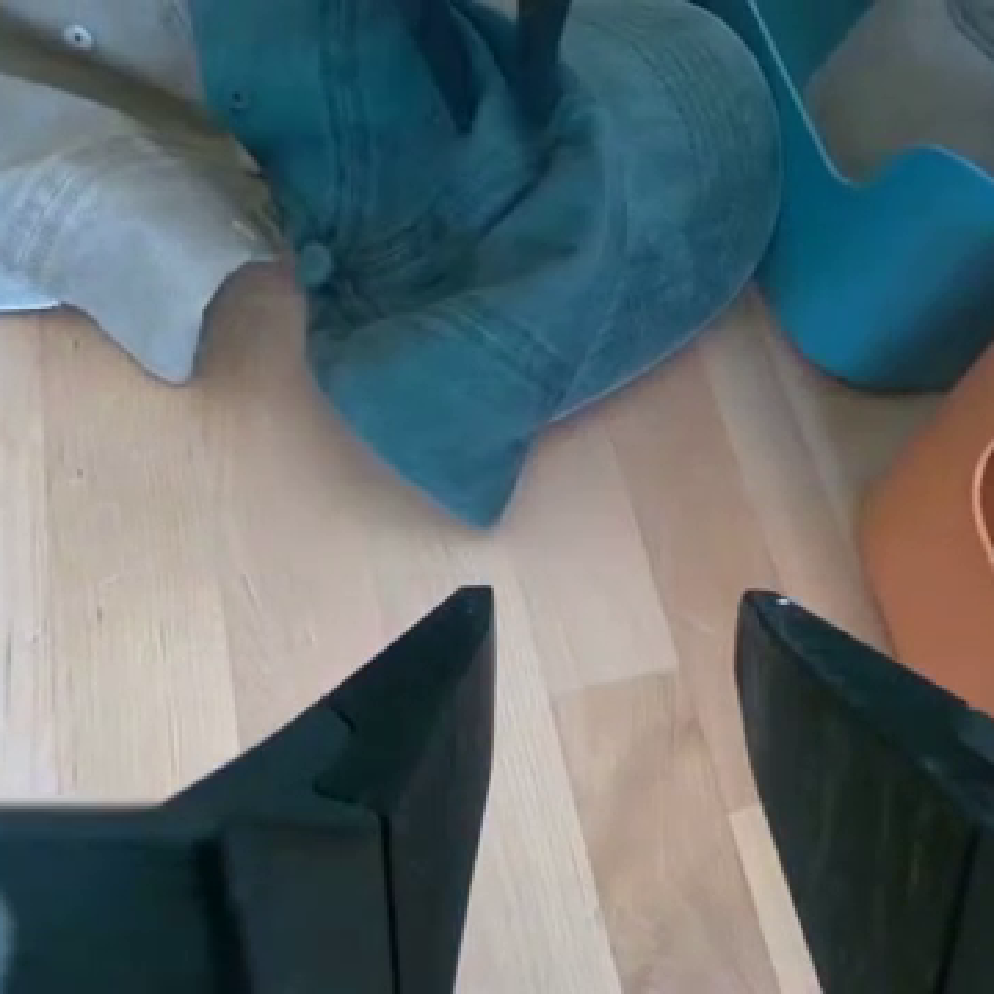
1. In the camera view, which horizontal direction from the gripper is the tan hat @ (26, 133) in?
Left.
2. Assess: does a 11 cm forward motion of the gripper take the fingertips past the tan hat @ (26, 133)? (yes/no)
No.
